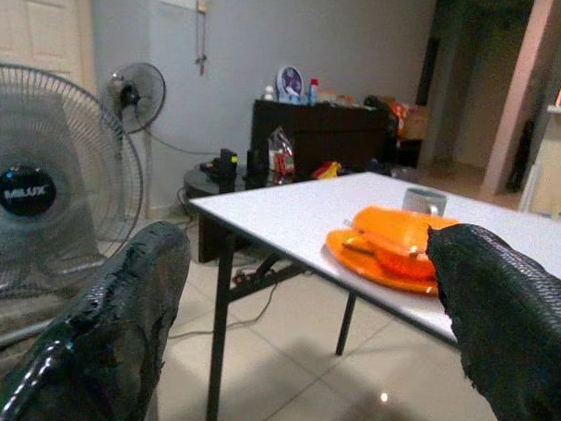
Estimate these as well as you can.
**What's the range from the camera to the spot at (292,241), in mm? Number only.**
584

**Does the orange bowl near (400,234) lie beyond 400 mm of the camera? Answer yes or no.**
Yes.

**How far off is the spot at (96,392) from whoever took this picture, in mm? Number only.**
61

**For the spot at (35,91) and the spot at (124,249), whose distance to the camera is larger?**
spot at (35,91)

